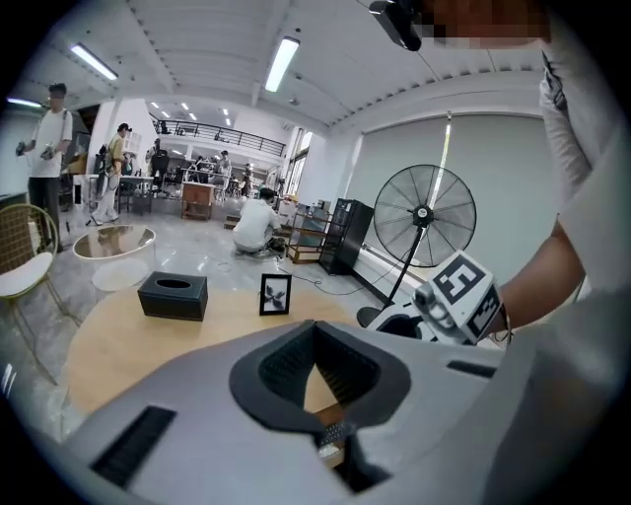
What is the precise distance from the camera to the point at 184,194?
2426 mm

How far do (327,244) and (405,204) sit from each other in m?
1.310

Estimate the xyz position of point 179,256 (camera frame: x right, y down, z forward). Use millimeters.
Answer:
(-1587, 119, 1385)

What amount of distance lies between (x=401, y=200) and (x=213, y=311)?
1329 millimetres

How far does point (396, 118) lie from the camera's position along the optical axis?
5.845 ft

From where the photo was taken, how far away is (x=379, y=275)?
183.4 cm

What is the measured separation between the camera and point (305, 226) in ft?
9.019

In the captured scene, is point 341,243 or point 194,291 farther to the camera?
point 341,243

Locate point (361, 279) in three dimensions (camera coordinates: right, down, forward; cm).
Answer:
(67.4, 47.9, 208.2)

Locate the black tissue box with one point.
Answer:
[174, 296]

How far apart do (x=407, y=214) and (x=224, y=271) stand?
1.822m

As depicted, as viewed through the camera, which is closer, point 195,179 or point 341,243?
point 341,243

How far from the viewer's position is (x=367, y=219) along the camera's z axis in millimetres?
1962

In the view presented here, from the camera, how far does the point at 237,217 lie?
312.5cm

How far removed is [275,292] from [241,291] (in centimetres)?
18.5

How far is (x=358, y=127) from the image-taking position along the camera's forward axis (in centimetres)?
251.0

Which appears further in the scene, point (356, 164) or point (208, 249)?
point (356, 164)

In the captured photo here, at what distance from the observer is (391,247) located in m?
1.122
